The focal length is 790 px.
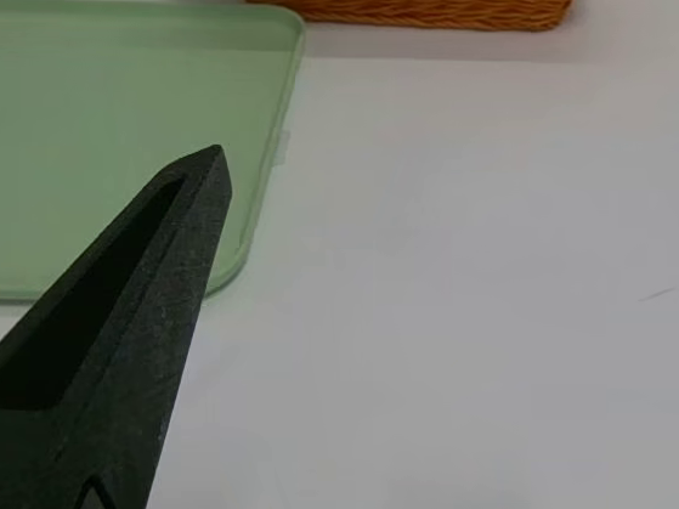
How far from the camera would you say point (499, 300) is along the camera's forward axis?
0.367m

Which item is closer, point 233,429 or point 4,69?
point 233,429

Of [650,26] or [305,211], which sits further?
[650,26]

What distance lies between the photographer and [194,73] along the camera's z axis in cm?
51.0

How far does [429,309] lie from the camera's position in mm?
366

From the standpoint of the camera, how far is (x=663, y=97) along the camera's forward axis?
0.474 metres

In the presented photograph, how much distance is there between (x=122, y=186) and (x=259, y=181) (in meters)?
0.071

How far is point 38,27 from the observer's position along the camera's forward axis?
559 mm

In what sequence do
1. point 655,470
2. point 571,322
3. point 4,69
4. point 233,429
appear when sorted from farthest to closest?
point 4,69 > point 571,322 > point 233,429 > point 655,470

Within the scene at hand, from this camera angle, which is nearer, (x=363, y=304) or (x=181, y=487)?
(x=181, y=487)

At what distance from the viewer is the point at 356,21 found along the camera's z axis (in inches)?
21.75

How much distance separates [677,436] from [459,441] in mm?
89

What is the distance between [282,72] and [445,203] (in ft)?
0.513

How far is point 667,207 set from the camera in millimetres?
405

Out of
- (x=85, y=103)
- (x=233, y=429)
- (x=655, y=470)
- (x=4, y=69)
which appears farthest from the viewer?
(x=4, y=69)

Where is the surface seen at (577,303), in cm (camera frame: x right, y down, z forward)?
(11.3, 2.3, 36.3)

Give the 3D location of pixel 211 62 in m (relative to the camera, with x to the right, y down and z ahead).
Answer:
(-0.080, -0.124, 0.519)

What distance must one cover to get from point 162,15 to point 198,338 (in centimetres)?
28.7

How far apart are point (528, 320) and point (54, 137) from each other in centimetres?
28.7

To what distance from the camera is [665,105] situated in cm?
46.9

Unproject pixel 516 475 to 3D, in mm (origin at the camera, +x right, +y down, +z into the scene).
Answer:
(70, 86, 305)

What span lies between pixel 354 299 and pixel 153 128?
17.7 cm

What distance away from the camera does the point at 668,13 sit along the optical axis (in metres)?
0.547
